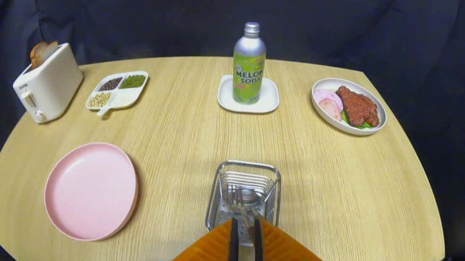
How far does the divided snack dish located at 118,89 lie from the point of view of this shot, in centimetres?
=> Its depth is about 45.5 cm.
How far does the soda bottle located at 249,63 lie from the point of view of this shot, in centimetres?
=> Its depth is about 35.5 cm.
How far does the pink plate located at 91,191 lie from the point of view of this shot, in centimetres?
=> Its depth is about 27.7 cm.
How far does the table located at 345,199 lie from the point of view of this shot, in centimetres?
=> Its depth is about 30.7 cm.
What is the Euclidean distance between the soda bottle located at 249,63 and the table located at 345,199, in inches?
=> Approximately 12.4 in.
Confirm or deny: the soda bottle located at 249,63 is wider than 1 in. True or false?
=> true
